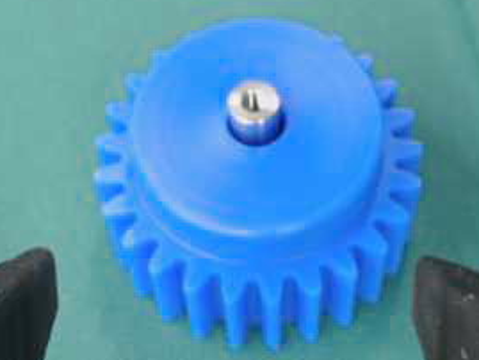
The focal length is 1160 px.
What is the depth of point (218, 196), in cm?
25.8
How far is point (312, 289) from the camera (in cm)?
26.5
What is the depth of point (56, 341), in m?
0.292
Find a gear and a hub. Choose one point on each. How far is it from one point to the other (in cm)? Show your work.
Gear: pixel (255, 180), depth ≈ 25.9 cm
Hub: pixel (251, 106), depth ≈ 26.6 cm
Difference in the image plane ≈ 1.8 cm
Depth difference = 26.6 - 25.9 = 0.7 cm
Distance = √(difference in the image plane² + depth difference²) = √(1.8² + 0.7²) = 1.9 cm
